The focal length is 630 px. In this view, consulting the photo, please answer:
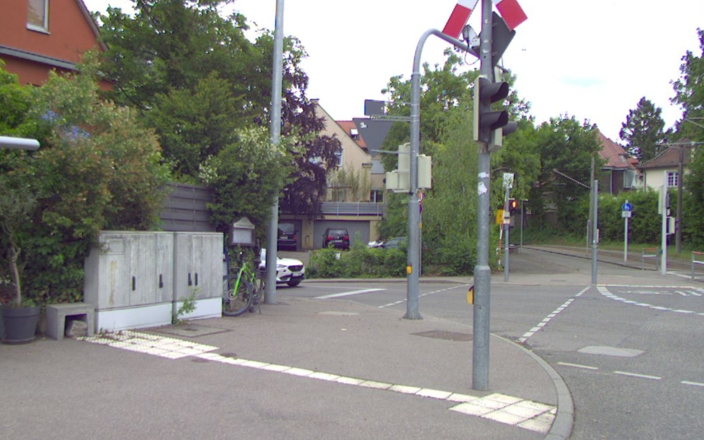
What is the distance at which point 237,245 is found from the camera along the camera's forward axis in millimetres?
11588

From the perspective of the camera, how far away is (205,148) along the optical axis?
12.4 m

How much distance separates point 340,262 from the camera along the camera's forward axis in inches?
1150

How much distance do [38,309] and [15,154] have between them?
2.00 meters

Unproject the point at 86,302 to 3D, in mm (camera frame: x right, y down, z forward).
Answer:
(-3545, 1069, 7952)

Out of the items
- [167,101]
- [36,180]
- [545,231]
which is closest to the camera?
[36,180]

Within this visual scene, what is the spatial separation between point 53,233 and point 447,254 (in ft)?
68.0

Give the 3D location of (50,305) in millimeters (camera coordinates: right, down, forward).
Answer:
(-3931, 1084, 7706)

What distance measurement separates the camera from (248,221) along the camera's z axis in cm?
1186

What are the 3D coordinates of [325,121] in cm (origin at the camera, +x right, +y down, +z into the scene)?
(-248, -840, 5595)

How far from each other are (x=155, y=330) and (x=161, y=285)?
2.75 feet

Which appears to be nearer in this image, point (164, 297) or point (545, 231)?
point (164, 297)

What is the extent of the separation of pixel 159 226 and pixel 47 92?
8.60ft

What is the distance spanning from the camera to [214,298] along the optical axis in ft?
33.4

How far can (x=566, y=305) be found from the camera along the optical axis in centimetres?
1496

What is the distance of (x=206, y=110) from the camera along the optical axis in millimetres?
12346

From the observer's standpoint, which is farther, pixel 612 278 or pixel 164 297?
pixel 612 278

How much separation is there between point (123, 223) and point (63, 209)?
4.84ft

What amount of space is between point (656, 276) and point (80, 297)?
22.0 meters

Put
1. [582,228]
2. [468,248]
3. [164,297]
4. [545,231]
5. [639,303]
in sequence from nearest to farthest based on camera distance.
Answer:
1. [164,297]
2. [639,303]
3. [468,248]
4. [582,228]
5. [545,231]

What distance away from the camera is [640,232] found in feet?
188

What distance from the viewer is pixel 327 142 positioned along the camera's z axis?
44.8 metres
